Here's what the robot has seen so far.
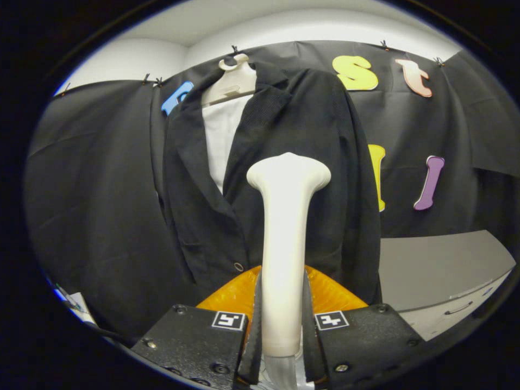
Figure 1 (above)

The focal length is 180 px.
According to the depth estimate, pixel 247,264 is 29.6 cm from the camera.
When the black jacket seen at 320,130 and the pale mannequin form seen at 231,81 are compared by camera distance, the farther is the pale mannequin form.
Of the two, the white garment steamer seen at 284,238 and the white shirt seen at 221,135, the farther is the white shirt.
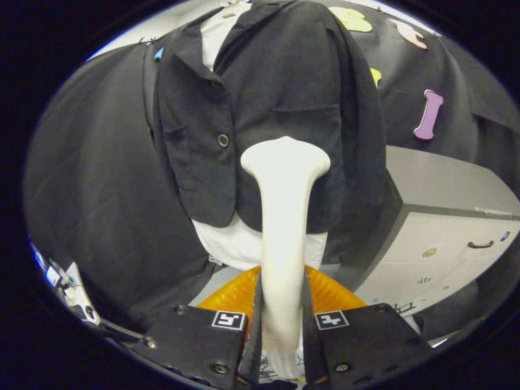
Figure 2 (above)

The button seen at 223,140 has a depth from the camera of 27.2 cm.
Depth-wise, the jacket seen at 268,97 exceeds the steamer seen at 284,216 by 8.6 cm.
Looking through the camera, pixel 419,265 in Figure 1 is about 24.4 cm away.
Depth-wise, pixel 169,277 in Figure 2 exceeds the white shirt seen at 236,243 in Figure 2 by 67.2 cm.
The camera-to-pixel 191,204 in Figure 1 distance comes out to 32.5 cm.
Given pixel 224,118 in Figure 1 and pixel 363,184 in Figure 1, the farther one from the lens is pixel 224,118 in Figure 1.
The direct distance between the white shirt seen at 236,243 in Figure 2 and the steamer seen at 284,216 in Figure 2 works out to 30.6 cm.
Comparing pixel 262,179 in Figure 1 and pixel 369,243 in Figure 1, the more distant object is pixel 369,243 in Figure 1.
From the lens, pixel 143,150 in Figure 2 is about 80.3 cm away.
